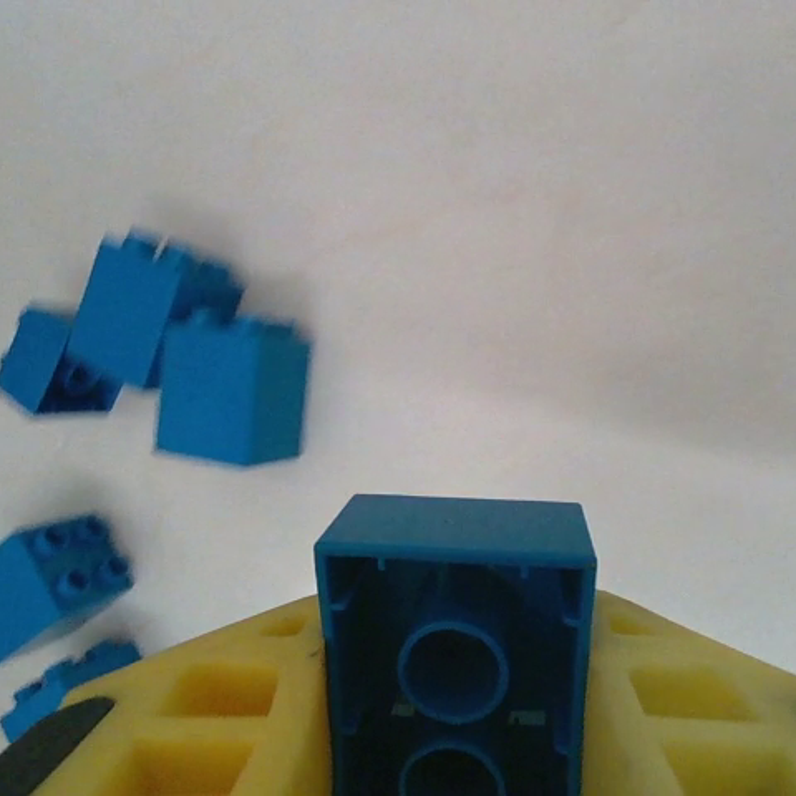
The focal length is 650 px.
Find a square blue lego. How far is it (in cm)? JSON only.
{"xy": [146, 286], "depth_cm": 19.0}
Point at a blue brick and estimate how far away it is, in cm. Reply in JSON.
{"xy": [40, 697], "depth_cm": 20.5}
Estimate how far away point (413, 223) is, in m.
0.199
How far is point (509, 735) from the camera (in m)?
0.082
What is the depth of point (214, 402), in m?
0.183
